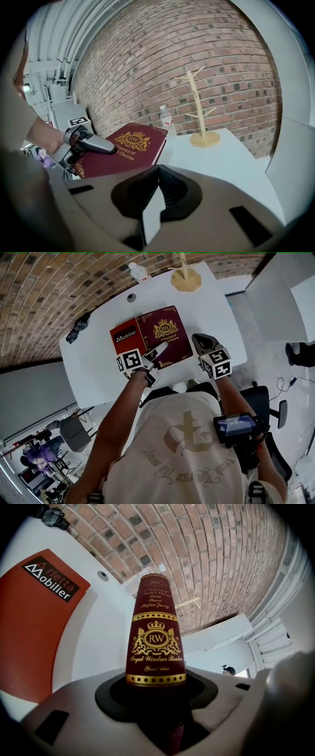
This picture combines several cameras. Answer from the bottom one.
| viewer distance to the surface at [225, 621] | 787 mm. |
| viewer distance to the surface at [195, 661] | 1815 mm. |
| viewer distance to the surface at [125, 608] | 318 mm. |
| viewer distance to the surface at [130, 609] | 352 mm. |
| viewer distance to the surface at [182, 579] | 377 mm. |
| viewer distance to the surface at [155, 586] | 103 mm. |
